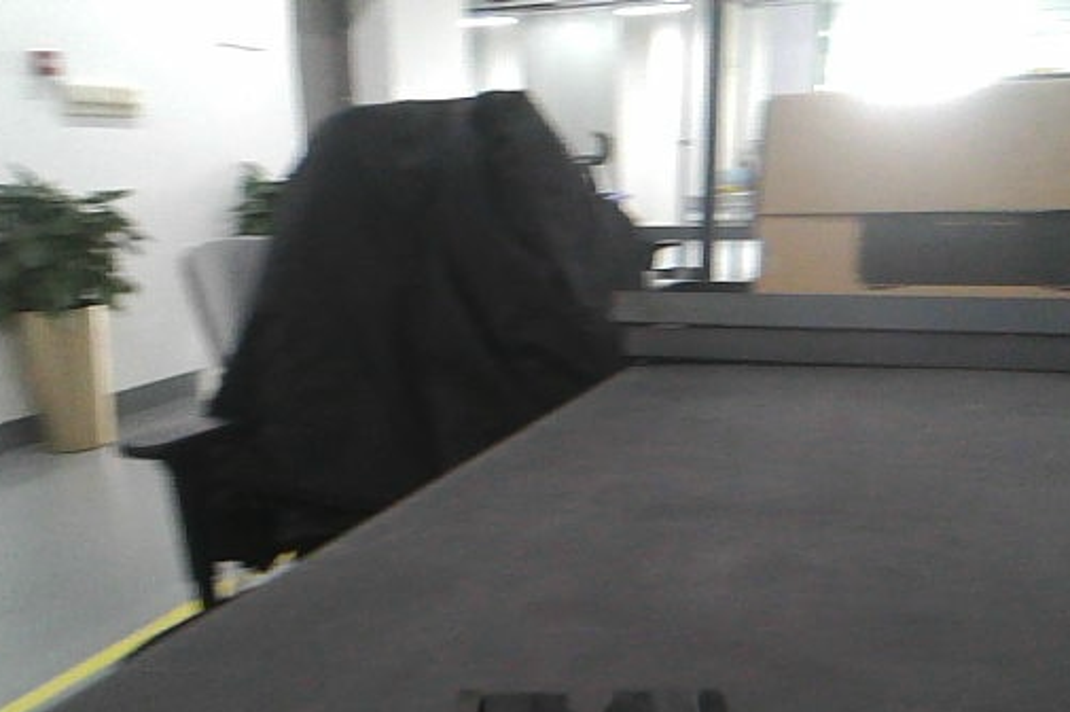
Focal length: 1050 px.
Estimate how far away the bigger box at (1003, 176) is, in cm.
108.5
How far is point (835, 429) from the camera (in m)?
0.96
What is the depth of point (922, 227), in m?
1.16
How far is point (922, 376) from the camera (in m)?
1.16
